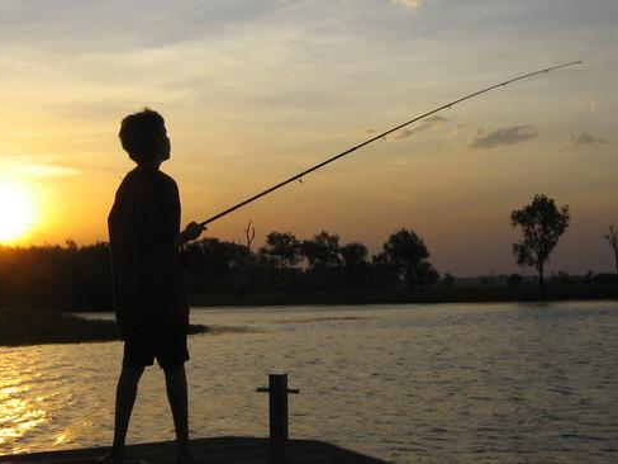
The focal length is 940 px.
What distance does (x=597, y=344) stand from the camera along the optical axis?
3874 cm

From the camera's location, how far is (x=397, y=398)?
21.5m

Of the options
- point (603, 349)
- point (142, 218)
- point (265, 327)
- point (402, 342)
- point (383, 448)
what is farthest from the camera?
point (265, 327)

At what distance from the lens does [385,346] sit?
40021 mm

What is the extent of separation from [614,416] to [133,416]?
9.36 m

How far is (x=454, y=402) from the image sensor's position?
68.0 feet

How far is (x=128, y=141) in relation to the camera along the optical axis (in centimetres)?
660

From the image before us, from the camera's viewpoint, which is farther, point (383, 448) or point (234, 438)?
point (383, 448)

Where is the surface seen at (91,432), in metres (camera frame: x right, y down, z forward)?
(-3.84, 3.55, 16.46)

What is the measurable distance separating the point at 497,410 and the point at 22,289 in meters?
63.0

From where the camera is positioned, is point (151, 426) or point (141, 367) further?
point (151, 426)

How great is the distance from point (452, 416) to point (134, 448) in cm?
1058

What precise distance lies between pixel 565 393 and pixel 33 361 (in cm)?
2002

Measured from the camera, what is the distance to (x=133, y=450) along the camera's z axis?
28.5 feet

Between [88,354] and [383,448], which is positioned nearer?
[383,448]

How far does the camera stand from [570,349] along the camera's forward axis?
3666 cm

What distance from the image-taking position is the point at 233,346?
4073 cm

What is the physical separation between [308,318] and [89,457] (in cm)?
6487

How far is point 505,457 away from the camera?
45.2 ft

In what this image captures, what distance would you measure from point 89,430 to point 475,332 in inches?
1391

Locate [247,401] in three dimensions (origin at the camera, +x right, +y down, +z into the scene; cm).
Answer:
(-139, 382, 2111)

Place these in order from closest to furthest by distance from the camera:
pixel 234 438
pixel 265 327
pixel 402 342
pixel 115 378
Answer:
1. pixel 234 438
2. pixel 115 378
3. pixel 402 342
4. pixel 265 327

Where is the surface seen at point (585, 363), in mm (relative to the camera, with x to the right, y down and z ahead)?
(8895, 4216, 30388)
